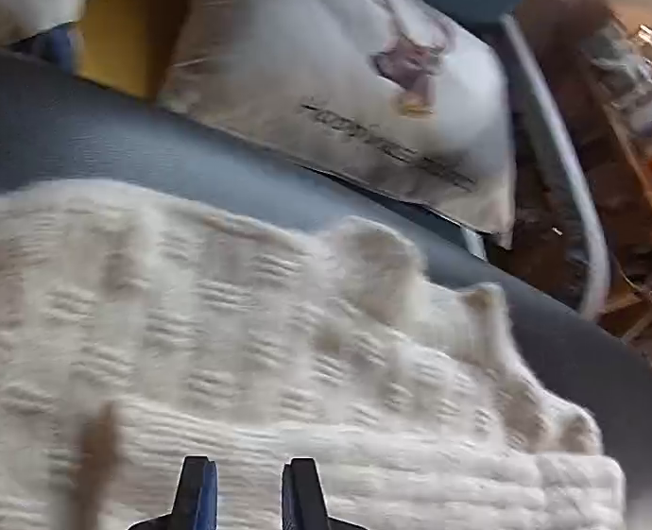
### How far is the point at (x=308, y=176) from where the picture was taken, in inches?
13.0

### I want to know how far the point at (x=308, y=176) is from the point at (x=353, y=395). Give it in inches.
5.3

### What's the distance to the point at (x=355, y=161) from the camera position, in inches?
25.4

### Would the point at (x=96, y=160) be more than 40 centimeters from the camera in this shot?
No.

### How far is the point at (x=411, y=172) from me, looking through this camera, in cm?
69.0

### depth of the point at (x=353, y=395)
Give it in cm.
25.7

